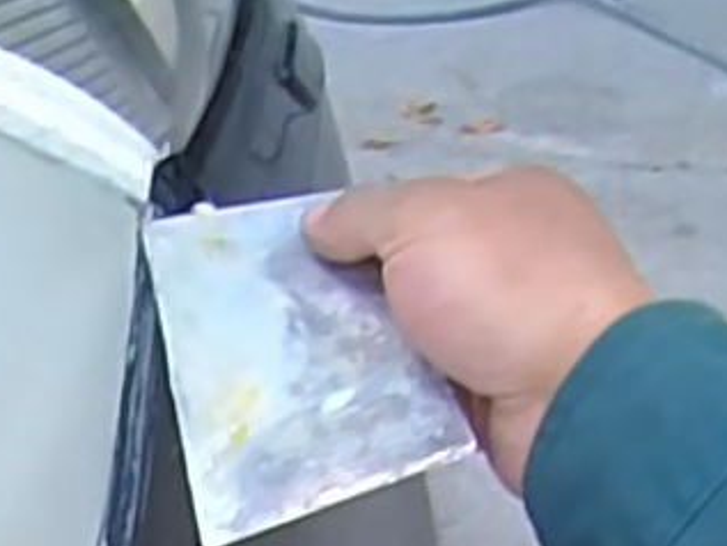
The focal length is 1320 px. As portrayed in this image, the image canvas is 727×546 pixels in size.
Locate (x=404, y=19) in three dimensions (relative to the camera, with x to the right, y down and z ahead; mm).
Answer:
(68, -397, 2143)

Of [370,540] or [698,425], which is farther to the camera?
[370,540]

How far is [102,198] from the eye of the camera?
433 millimetres

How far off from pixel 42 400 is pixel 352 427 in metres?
0.091

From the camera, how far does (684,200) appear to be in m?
1.637

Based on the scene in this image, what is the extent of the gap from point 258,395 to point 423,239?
66 mm

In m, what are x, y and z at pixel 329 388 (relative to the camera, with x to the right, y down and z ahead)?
(-0.009, 0.032, 0.367)

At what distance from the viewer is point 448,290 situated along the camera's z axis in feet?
1.112

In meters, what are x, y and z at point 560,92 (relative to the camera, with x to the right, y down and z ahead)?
(0.285, -0.259, 1.925)

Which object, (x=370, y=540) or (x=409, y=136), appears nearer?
(x=370, y=540)

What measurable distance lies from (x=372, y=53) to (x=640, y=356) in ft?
5.909

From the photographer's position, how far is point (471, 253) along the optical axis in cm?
33.7

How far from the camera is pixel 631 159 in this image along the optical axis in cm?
173.4

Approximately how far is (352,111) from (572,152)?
368 millimetres

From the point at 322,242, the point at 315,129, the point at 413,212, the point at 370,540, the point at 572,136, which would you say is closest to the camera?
the point at 413,212

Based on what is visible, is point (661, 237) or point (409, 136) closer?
point (661, 237)

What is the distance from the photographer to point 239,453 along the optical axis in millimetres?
358

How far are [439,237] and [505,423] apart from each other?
0.170ft

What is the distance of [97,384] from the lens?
0.395 meters

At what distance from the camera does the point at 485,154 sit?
5.956 feet

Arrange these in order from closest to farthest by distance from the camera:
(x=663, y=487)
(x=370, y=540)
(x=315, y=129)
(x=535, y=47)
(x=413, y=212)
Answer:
(x=663, y=487)
(x=413, y=212)
(x=370, y=540)
(x=315, y=129)
(x=535, y=47)

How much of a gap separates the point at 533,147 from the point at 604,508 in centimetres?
149.9

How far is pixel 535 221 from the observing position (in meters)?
0.344
